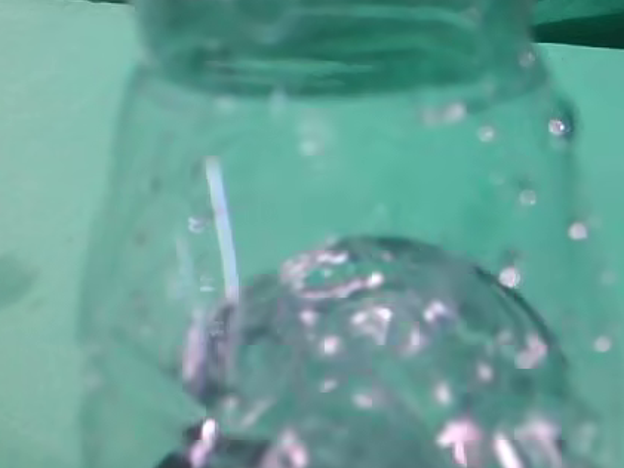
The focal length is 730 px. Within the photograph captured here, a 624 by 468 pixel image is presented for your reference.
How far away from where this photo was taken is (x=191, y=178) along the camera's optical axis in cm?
34.0

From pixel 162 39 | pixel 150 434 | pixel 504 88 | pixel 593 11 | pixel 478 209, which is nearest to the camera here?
pixel 150 434

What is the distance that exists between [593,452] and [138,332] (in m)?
0.15

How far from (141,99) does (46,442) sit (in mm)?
232

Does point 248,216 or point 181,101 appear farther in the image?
point 181,101

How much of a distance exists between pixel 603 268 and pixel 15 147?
0.30 meters

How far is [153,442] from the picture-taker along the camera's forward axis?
220mm

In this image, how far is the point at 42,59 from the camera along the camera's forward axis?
49.1 cm

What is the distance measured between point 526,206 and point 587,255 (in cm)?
3.7

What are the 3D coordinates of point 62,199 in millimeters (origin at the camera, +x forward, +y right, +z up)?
(342, -112, 16)

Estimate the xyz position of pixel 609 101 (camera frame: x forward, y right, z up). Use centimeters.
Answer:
(35.2, 14.9, 6.6)

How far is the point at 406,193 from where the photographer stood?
31.1 centimetres

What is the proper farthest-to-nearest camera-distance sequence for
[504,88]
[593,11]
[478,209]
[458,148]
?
[593,11]
[504,88]
[458,148]
[478,209]

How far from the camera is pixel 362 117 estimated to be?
37.1 cm

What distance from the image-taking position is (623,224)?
27.2cm

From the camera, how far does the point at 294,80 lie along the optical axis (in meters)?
0.41

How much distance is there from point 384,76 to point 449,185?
12.2 cm

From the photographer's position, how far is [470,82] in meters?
0.39

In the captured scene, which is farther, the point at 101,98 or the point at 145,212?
the point at 101,98

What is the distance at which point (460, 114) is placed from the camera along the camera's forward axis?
359 mm

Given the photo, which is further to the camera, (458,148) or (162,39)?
(162,39)

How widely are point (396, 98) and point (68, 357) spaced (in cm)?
21.2

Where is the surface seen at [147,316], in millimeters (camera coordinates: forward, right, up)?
(266, -58, -29)
